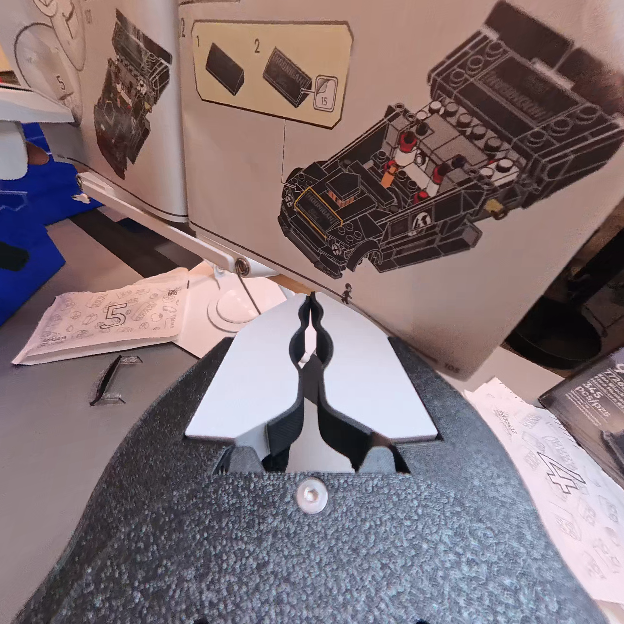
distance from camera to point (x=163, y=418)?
about 68 millimeters

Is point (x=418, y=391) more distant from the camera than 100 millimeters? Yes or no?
no

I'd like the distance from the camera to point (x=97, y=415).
about 252 millimeters

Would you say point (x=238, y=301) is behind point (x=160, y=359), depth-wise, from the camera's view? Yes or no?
yes

